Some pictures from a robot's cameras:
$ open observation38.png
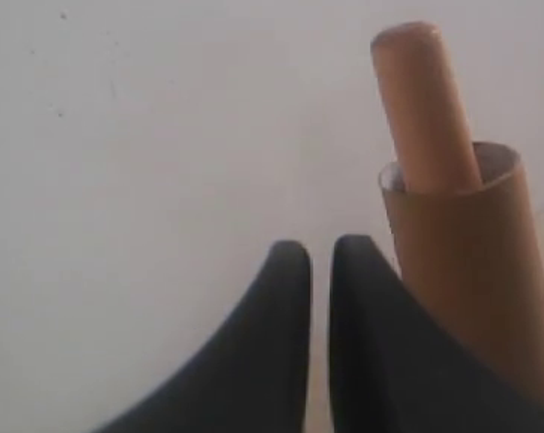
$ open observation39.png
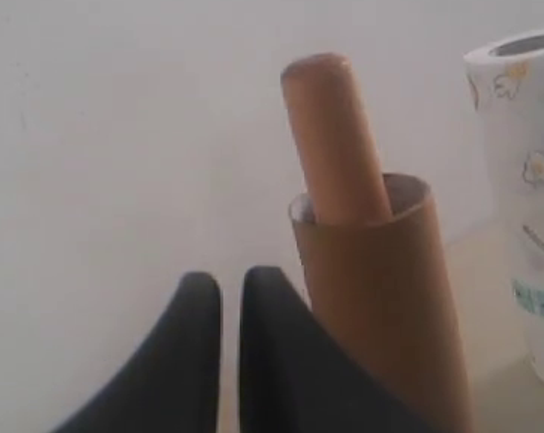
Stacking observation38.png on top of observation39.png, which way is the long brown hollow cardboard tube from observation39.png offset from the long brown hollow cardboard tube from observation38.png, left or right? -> Left
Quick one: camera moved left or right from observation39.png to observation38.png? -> Left
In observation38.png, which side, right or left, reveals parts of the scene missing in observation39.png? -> Left
